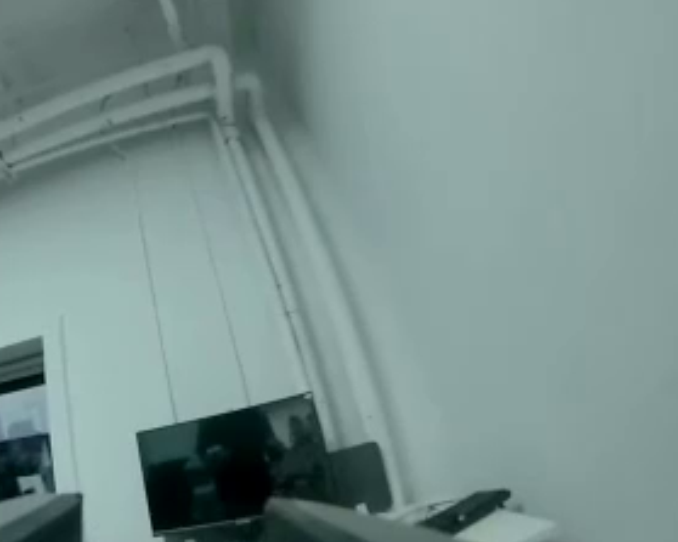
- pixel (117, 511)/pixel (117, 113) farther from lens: Pixel (117, 113)
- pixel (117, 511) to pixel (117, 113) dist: 1.89 m
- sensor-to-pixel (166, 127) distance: 1.92 m
